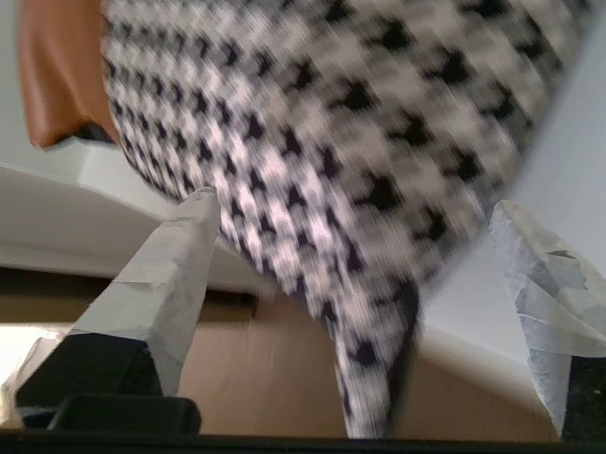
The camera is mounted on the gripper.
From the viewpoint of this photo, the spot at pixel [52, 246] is 19 inches away.
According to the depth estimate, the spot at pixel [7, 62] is 16 inches from the camera.
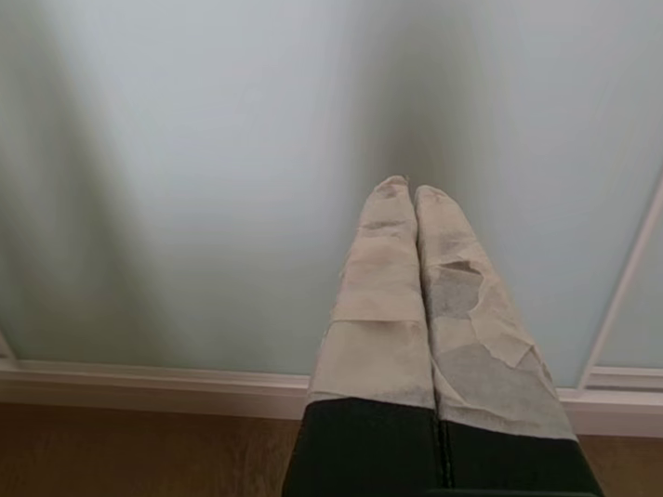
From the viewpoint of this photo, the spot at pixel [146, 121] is 23 inches away.
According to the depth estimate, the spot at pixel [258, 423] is 34 inches from the camera.
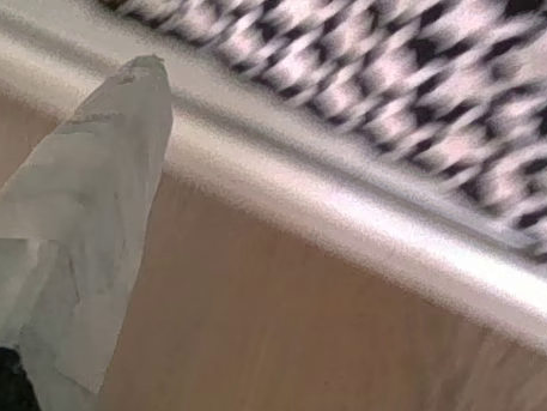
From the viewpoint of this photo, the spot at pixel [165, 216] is 17 inches away.
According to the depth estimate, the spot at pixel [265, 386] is 16 inches from the camera.
